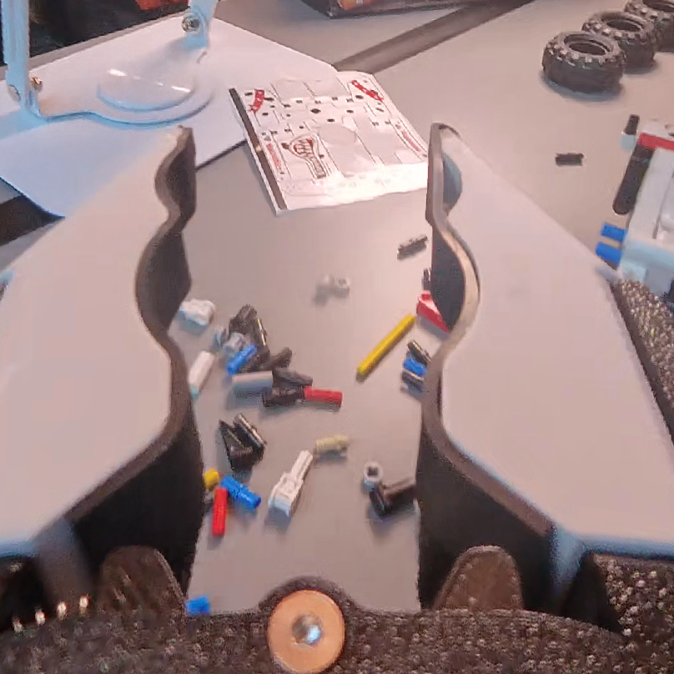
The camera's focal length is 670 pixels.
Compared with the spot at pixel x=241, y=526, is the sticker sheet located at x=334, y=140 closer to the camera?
no

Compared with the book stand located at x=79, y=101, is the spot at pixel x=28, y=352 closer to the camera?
yes

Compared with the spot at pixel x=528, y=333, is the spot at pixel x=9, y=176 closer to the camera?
no

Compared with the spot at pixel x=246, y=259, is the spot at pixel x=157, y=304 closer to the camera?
yes

